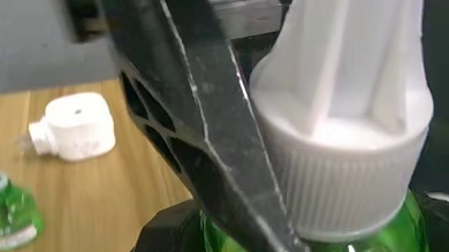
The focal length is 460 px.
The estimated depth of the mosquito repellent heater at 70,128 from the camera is 374 mm.
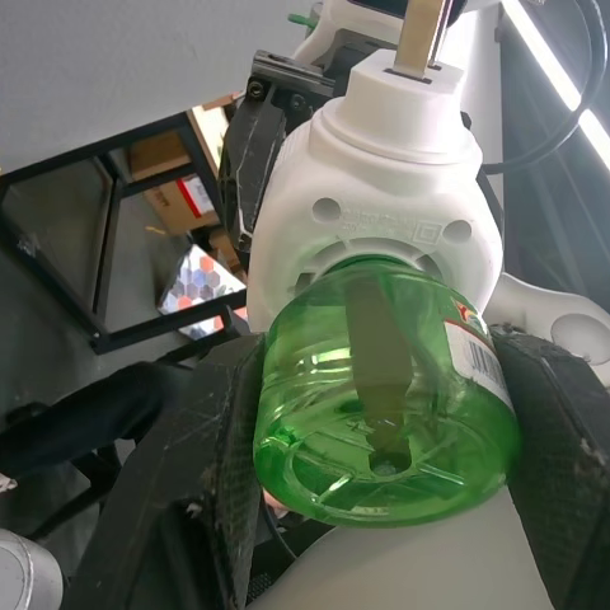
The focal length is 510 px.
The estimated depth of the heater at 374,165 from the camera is 89 mm.
